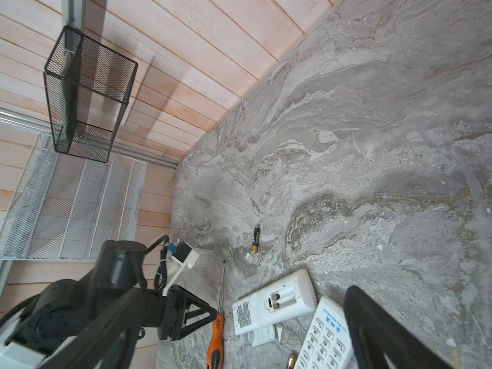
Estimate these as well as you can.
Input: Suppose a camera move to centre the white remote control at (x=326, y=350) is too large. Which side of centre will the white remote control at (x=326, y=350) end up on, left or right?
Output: Left.
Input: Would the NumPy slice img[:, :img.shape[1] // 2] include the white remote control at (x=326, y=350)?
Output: No.
